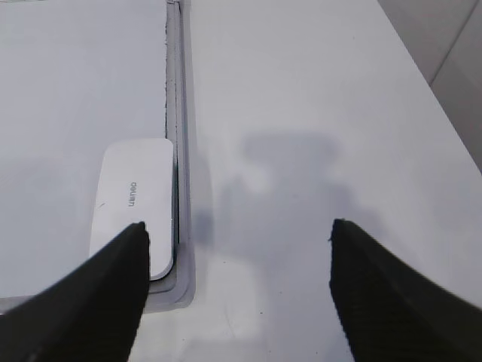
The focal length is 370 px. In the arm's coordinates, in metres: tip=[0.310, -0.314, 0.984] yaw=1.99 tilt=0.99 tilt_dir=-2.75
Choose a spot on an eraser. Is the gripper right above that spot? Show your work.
Eraser: pixel (133, 204)
Spot straight below the gripper: (226, 335)
Gap right in the picture ≈ -0.075 m
Gap up in the picture ≈ 0.092 m
Picture right, in the arm's axes = (cos(yaw), sin(yaw)) = (cos(1.99), sin(1.99)) = (-0.407, 0.913)
Picture up, in the arm's axes = (-sin(yaw), cos(yaw)) = (-0.913, -0.407)
Move = gap right × picture right + gap up × picture up = -0.075 × (-0.407, 0.913) + 0.092 × (-0.913, -0.407) = (-0.053, -0.106) m
New position = tip + move = (0.310, -0.314) + (-0.053, -0.106) = (0.257, -0.420) m
Length of the move = √((-0.053)² + (-0.106)²) = 0.119 m
Lined up (within 0.02 m)? 0.119 ≥ 0.02, so no
